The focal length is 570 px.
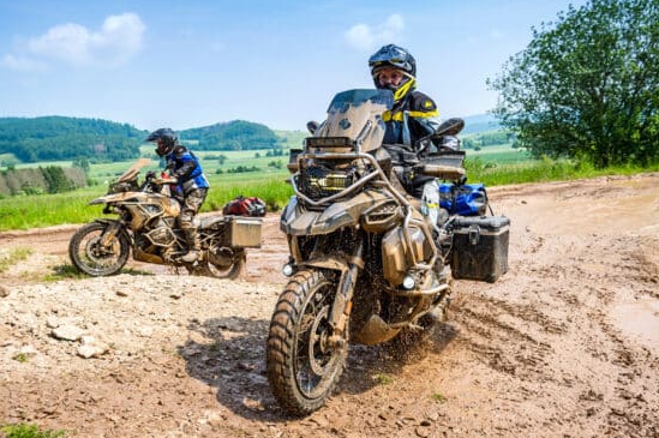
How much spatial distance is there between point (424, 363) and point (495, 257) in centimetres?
115

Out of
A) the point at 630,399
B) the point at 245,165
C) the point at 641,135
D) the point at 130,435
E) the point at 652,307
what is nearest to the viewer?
the point at 130,435

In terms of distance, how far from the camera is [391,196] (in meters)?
4.21

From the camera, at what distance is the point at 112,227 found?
29.0 ft

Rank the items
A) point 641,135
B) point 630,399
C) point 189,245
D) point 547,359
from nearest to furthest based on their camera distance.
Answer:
point 630,399 < point 547,359 < point 189,245 < point 641,135

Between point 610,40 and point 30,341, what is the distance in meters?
27.1

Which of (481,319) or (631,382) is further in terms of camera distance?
(481,319)

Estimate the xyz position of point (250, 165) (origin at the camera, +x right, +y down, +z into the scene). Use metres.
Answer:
(-10.30, -7.04, 74.15)

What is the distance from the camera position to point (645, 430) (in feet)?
12.1

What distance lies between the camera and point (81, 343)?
4.75m

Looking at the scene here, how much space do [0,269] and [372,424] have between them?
28.1 ft

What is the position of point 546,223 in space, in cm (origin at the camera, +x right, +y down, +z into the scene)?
(456, 10, 1186)

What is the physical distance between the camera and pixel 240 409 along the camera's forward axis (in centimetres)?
395

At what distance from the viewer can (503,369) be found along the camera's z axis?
190 inches

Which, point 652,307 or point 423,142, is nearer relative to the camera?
point 423,142

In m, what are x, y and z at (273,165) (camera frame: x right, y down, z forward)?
(-6.92, -6.64, 69.97)

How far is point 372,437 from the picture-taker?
3.68 m

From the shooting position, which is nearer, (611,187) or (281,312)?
(281,312)

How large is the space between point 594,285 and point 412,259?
4.01 m

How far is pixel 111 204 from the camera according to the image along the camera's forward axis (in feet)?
29.0

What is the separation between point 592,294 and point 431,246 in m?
3.31

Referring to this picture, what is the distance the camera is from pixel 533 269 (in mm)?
8210

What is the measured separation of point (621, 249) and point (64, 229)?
1302cm
